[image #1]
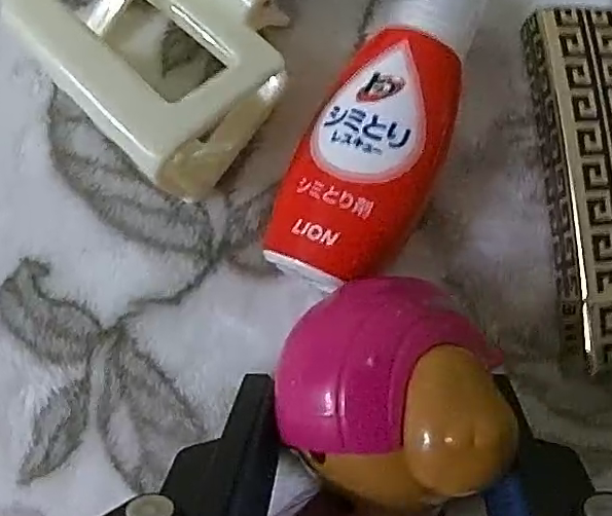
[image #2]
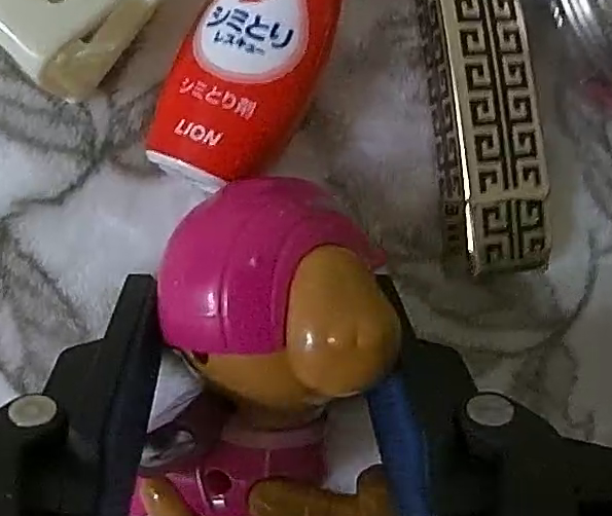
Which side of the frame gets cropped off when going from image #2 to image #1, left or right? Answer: right
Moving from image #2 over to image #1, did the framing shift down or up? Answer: up
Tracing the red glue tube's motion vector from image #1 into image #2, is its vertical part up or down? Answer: up
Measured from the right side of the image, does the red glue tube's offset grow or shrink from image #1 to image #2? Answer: grow
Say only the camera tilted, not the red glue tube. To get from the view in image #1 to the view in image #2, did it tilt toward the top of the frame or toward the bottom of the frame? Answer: toward the bottom of the frame
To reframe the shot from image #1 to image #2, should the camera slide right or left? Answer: right
